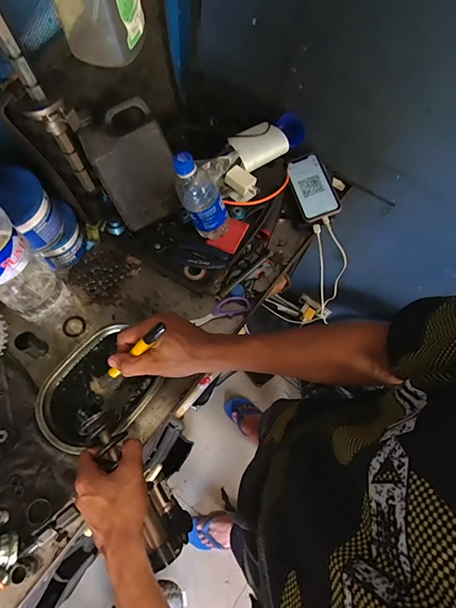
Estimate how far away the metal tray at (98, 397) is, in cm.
58.3
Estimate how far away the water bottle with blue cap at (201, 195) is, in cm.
58.4
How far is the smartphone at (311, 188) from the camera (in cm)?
72.6
